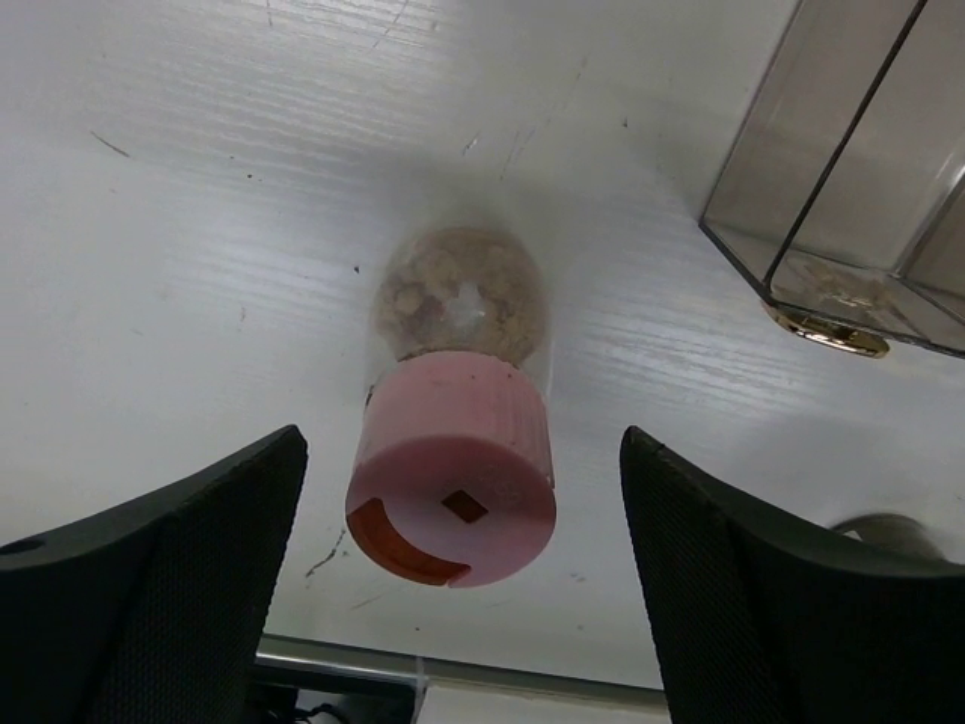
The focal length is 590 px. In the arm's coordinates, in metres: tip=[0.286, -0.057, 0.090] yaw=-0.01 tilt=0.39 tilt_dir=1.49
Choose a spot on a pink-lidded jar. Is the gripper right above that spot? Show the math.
Pink-lidded jar: pixel (450, 504)
Going straight down, the gripper lands at: (458, 433)
Gap right in the image ≈ -0.002 m
Gap up in the image ≈ 0.000 m
Image right, in the arm's axes = (cos(yaw), sin(yaw)) = (cos(-0.01), sin(-0.01)) = (1.000, -0.010)
Image up, in the arm's axes = (-sin(yaw), cos(yaw)) = (0.010, 1.000)
Move = gap right × image right + gap up × image up = -0.002 × (1.000, -0.010) + 0.000 × (0.010, 1.000) = (-0.002, 0.000) m
Goal = tip + move = (0.286, -0.057) + (-0.002, 0.000) = (0.284, -0.057) m
Length of the move = √((-0.002)² + 0.000²) = 0.002 m
Lined up (within 0.02 m)? 0.002 < 0.02, so yes
